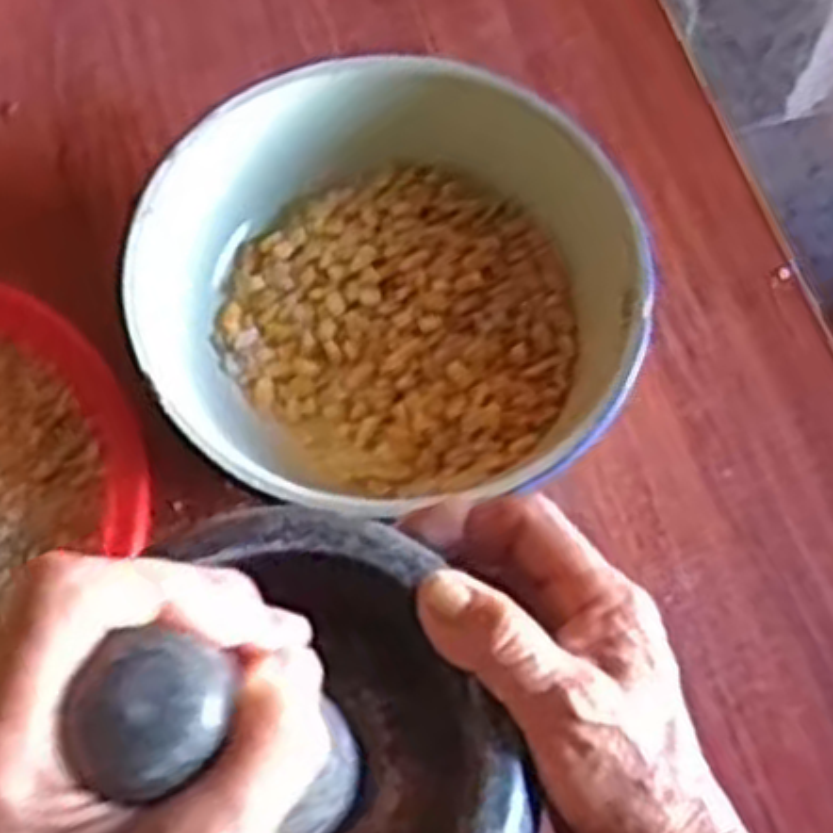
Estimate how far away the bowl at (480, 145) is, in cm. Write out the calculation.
Endpoints: (121, 284), (656, 284)
Physical span ≈ 21.5 cm
Apparent span = 656 − 121 = 535 px
Focal length ≈ 1380 px
Distance from the camera = focal length × physical span ÷ apparent span = 1380 × 21.5 ÷ 535 = 55.5 cm
